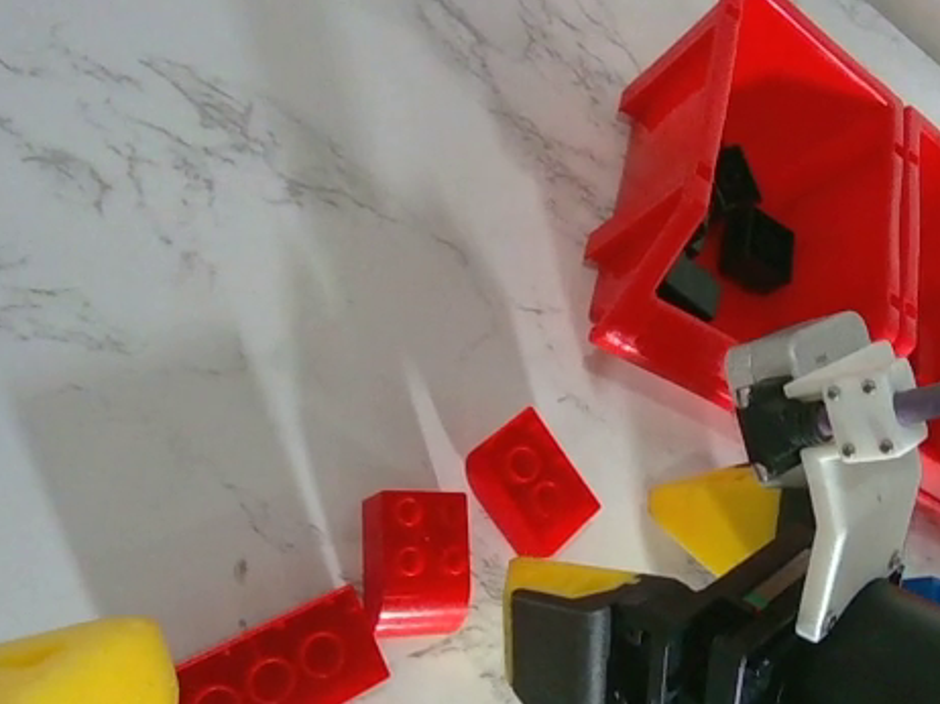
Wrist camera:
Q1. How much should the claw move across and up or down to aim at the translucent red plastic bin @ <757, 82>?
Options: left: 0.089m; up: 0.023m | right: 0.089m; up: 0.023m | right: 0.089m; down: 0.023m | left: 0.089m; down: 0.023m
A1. right: 0.089m; up: 0.023m

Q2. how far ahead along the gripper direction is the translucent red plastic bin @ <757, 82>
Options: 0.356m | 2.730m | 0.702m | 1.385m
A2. 0.356m

